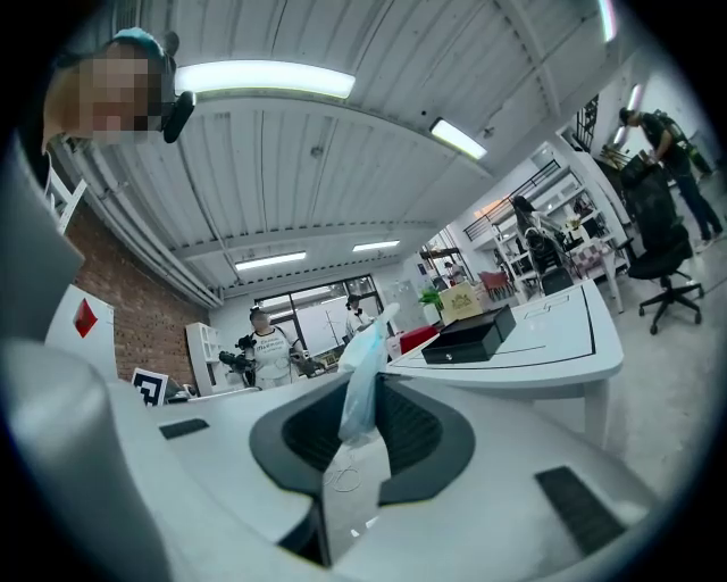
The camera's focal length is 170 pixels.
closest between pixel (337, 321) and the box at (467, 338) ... the box at (467, 338)
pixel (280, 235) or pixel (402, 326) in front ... pixel (280, 235)
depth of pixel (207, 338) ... 2.38 metres
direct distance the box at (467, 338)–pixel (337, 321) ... 4.36 metres
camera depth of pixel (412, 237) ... 4.63 metres
